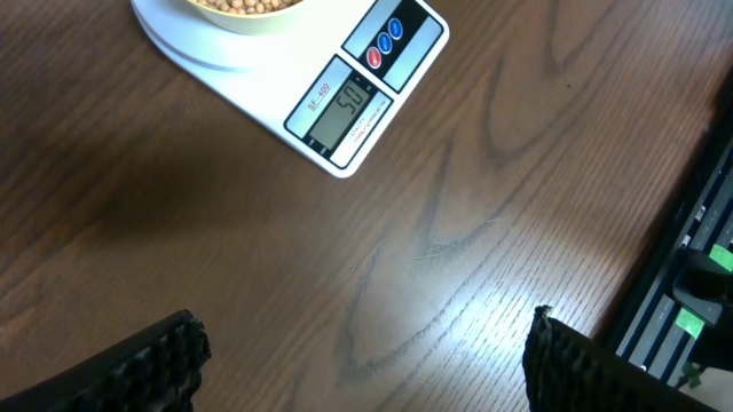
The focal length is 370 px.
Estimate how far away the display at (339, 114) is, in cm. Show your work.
True size ≈ 5.2 cm
Opposite edges: (319, 142), (360, 87)
Size in the image = √((360 - 319)² + (142 - 87)²) = 69 px
Depth = focal length · true size / size in the image = 370 · 5.2 / 69 = 27.9 cm
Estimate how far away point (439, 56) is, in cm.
30.7
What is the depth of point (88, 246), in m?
0.265
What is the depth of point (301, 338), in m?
0.282
